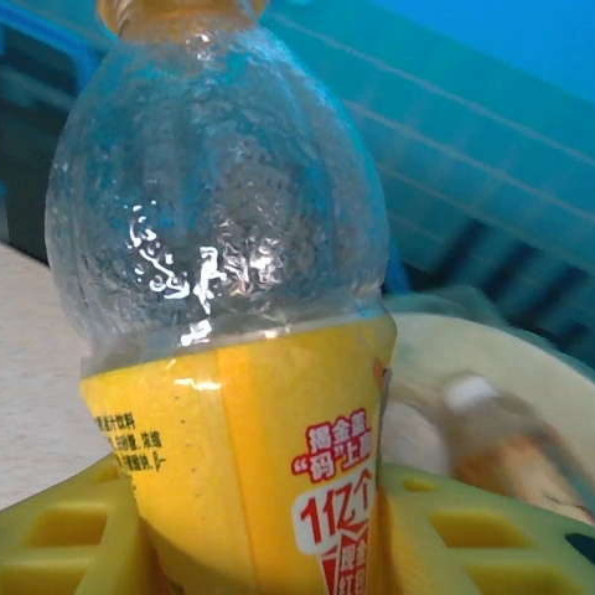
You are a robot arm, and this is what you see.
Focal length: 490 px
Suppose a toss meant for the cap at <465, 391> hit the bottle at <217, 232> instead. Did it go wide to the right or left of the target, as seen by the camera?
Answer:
left
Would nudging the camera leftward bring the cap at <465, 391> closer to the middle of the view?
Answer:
no
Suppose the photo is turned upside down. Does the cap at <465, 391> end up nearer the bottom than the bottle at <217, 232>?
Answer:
no
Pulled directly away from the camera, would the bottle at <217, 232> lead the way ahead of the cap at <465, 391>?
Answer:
no
